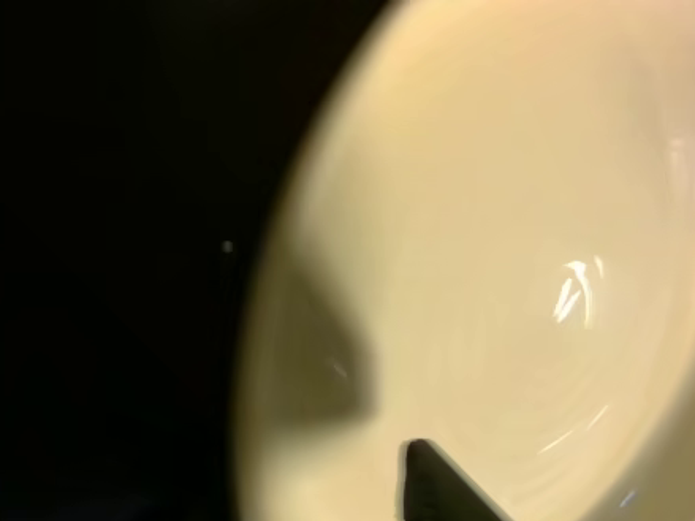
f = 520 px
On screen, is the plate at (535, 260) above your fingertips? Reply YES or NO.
YES
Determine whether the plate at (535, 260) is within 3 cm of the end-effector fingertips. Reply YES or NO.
NO
